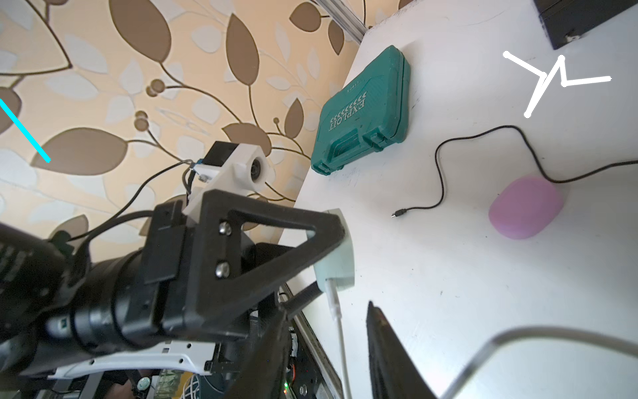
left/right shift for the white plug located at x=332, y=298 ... Right: 0.4 centimetres
